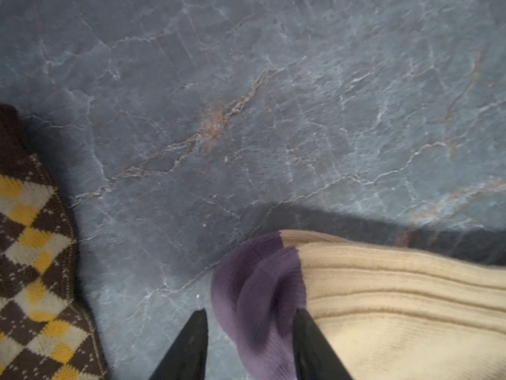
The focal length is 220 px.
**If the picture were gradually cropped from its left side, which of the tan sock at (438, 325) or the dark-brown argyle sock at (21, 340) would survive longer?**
the tan sock

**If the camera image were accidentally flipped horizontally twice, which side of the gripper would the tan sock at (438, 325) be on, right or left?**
right

